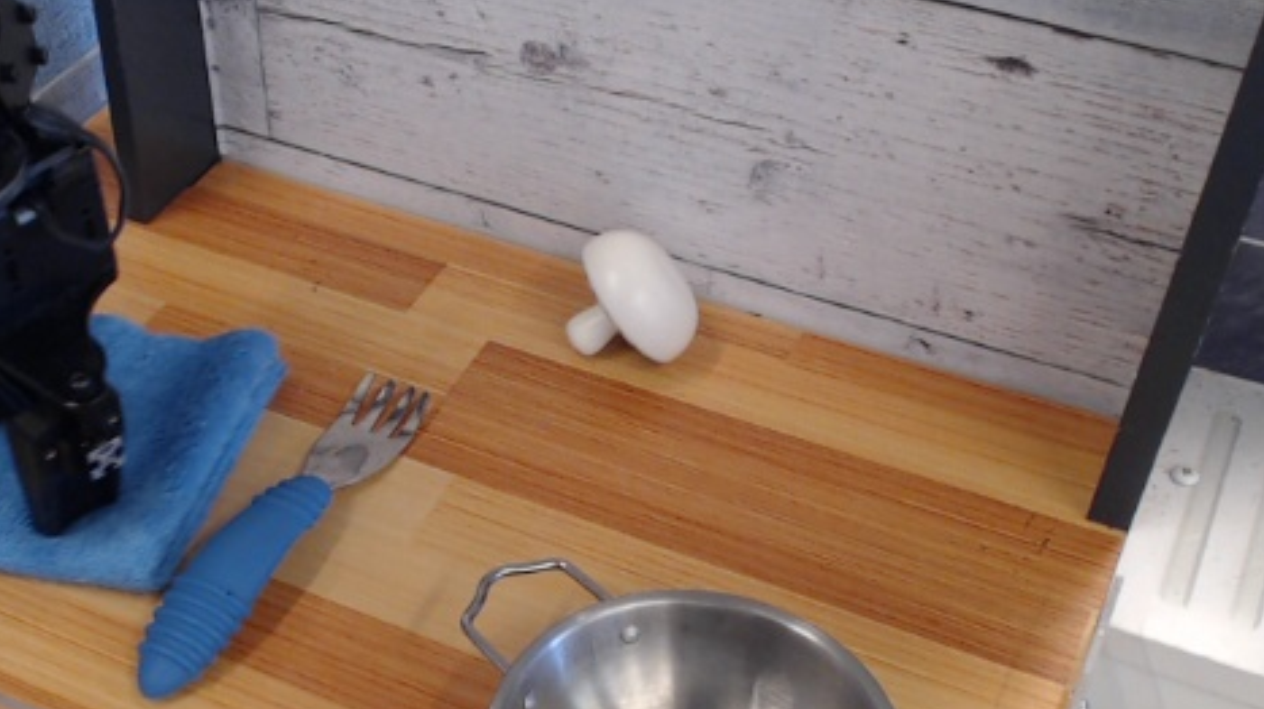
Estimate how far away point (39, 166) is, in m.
0.42
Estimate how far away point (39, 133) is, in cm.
42.6
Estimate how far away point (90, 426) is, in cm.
43.6
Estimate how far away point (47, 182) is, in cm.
42.3
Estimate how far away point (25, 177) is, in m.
0.42
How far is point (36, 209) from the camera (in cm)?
42.5
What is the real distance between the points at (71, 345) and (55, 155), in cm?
5.0
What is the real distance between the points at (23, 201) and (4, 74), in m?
0.04
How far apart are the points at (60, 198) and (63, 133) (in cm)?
1.7
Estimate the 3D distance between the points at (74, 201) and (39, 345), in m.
0.04
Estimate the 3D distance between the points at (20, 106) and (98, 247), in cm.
5.2
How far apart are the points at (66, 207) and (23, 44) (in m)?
0.04
